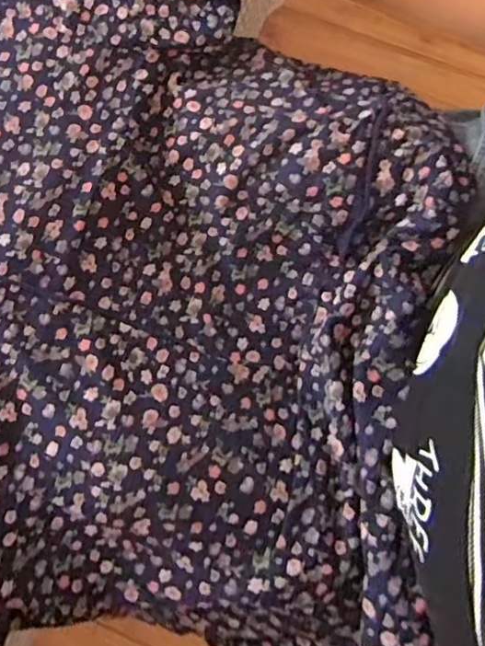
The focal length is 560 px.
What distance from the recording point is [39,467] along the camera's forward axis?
402 millimetres

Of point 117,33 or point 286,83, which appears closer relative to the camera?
point 117,33

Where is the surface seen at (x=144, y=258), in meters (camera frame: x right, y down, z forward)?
(-0.075, -0.051, 0.419)

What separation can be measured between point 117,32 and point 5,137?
4.68 inches

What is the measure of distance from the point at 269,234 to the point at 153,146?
113 millimetres

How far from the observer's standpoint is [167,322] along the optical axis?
421 mm

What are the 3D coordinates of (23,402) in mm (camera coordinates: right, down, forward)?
(-151, 51, 392)

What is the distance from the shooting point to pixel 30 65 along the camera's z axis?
14.65 inches

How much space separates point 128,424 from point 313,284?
0.559ft

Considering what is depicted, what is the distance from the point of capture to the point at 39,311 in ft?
1.264

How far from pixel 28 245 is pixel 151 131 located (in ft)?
0.428

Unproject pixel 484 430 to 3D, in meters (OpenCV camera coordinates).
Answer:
(0.102, 0.039, 0.289)

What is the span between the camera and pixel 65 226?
0.389 meters

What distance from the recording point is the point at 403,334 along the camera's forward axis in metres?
0.406

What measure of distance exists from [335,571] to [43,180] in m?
0.320

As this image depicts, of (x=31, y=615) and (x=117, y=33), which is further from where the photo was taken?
(x=31, y=615)

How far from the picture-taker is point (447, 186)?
1.308 ft

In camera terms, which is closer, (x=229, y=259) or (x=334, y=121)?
(x=334, y=121)

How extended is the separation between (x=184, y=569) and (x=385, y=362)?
0.630ft

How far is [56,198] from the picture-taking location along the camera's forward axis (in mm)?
385

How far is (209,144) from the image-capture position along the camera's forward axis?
1.341 feet
